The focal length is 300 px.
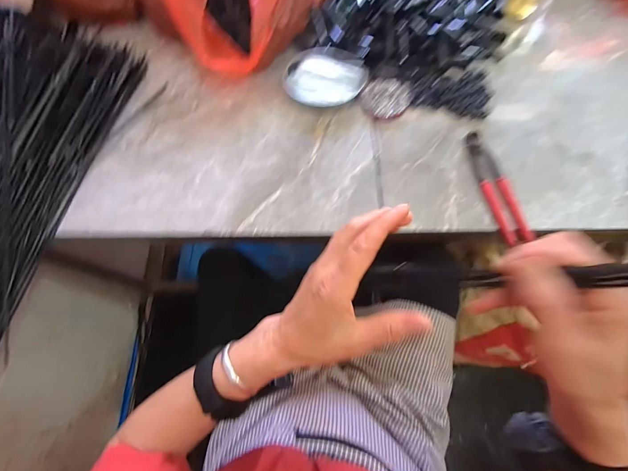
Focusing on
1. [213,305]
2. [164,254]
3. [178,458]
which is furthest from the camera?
[164,254]

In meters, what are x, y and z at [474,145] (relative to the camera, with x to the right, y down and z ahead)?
(0.265, -0.148, 0.511)

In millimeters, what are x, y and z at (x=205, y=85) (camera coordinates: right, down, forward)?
(-194, -266, 548)

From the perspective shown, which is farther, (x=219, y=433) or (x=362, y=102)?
(x=362, y=102)

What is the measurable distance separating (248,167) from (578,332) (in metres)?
0.445

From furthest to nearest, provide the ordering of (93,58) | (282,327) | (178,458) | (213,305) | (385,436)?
(213,305) > (93,58) > (385,436) > (178,458) > (282,327)

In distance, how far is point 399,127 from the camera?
53.2 cm

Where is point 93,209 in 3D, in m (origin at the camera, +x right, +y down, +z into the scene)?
(-0.338, -0.040, 0.461)

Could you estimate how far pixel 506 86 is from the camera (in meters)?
0.561

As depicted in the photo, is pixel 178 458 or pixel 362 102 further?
pixel 362 102

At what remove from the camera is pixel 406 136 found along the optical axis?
52.8 cm

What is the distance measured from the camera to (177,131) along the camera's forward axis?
51.6cm

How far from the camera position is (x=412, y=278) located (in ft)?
2.071

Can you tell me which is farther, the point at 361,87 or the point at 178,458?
the point at 361,87

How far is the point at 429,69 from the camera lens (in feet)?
1.828

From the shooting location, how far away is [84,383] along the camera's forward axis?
2.471 ft

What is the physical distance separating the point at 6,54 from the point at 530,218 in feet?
2.799

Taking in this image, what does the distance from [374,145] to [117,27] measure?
514mm

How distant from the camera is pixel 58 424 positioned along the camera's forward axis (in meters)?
0.671

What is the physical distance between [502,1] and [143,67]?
0.706 m

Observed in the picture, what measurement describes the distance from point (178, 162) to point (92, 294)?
0.524 metres

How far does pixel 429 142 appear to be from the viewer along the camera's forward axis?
0.524m

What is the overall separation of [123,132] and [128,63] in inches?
5.43
